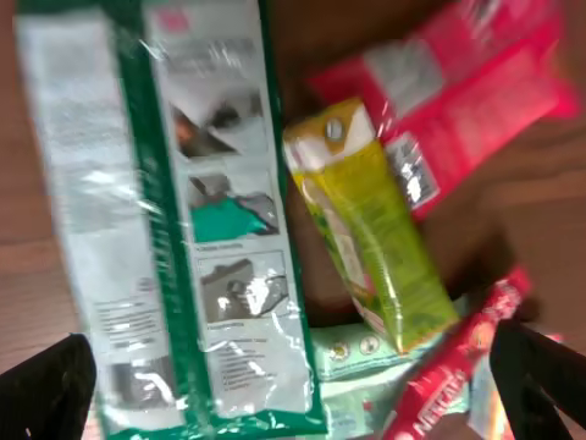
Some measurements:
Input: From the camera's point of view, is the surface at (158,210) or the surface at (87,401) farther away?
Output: the surface at (158,210)
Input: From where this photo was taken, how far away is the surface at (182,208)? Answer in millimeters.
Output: 227 millimeters
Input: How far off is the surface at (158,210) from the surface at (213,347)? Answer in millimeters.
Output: 88 millimeters
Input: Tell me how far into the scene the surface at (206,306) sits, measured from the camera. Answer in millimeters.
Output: 233 millimeters
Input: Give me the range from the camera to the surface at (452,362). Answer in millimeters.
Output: 249 millimeters
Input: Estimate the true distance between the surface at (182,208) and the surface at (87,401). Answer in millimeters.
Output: 145 millimeters
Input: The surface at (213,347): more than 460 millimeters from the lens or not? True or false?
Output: false
